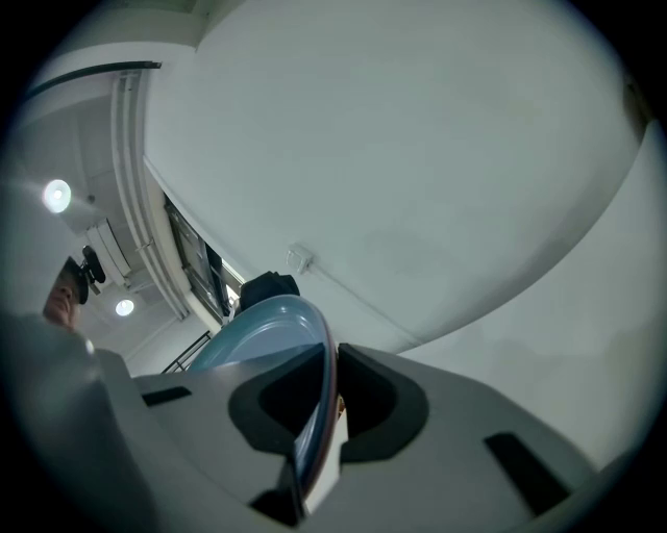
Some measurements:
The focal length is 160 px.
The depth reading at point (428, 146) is 0.253m.
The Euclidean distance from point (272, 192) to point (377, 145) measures 0.364m.
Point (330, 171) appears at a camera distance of 0.372m.
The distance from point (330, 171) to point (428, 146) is 0.239m.
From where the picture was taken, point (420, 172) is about 0.287m away.
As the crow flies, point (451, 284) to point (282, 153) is 0.609m.
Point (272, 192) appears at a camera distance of 0.482m.
